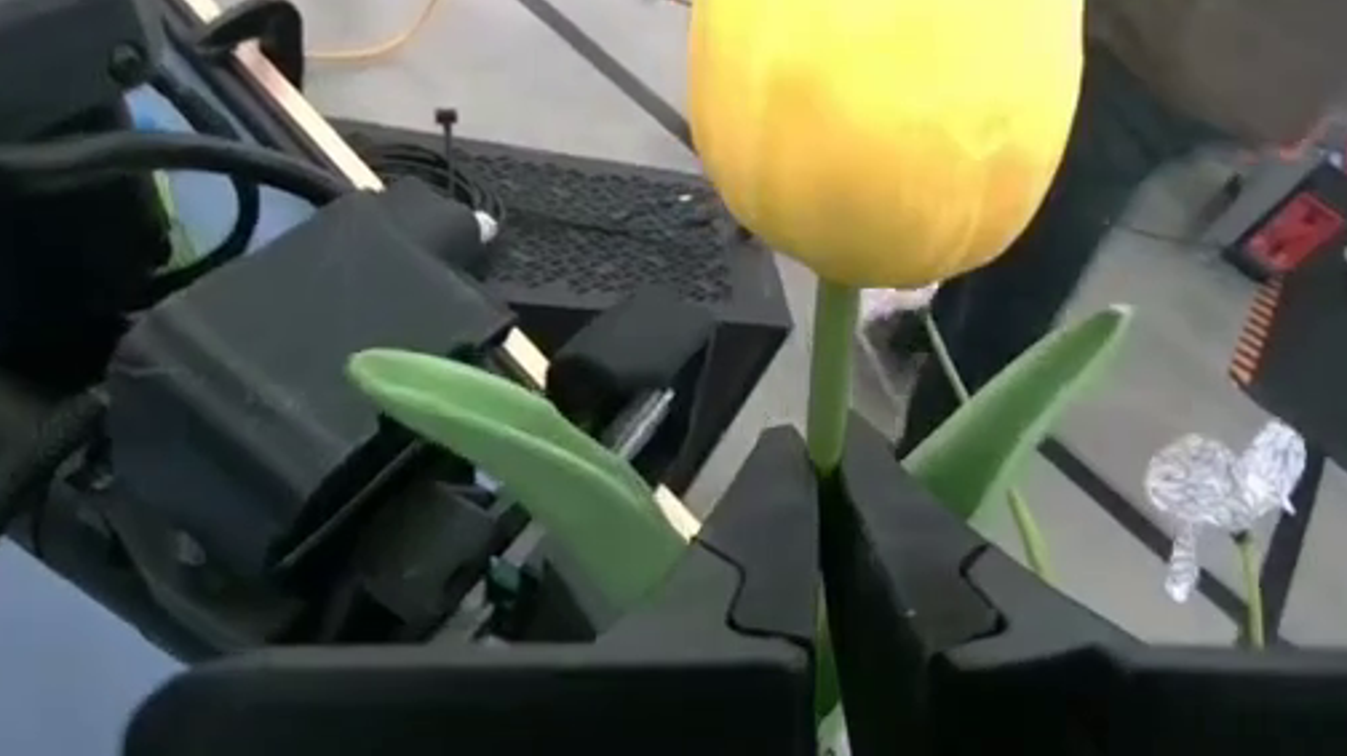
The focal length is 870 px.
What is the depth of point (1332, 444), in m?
2.310
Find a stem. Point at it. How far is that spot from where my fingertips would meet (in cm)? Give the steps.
Where the fingertips would meet: at (818, 476), depth: about 10.9 cm
Stem: at (840, 297), depth: about 9.0 cm
Forward = object depth - fingertip depth = 9.0 - 10.9 = -1.9 cm
Right of the fingertips: about 0.0 cm
Down from the fingertips: about -2.2 cm
Total distance = sqrt(forward^2 + right^2 + down^2) = sqrt((-1.9)^2 + 0.0^2 + (-2.2)^2) = 2.9 cm
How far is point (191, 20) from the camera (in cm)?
55.8
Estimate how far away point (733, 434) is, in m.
1.567
